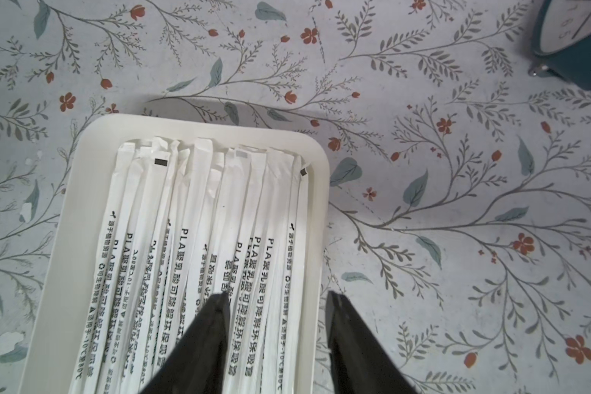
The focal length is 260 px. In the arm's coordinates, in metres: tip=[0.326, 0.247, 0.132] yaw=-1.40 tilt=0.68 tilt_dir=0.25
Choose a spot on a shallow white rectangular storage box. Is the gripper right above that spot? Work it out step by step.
Shallow white rectangular storage box: pixel (206, 128)
Where the gripper would land: (285, 265)
Gap right in the picture ≈ -0.064 m
Gap up in the picture ≈ 0.103 m
Picture right, in the arm's axes = (cos(yaw), sin(yaw)) = (cos(-1.40), sin(-1.40)) = (0.170, -0.985)
Picture up, in the arm's axes = (-sin(yaw), cos(yaw)) = (0.985, 0.170)
Move = gap right * picture right + gap up * picture up = -0.064 * (0.170, -0.985) + 0.103 * (0.985, 0.170) = (0.091, 0.081) m
Goal = tip + move = (0.326, 0.247) + (0.091, 0.081) = (0.417, 0.328) m
Length of the move = sqrt(0.091^2 + 0.081^2) = 0.122 m
Lined up (within 0.02 m)? 0.122 >= 0.02, so no
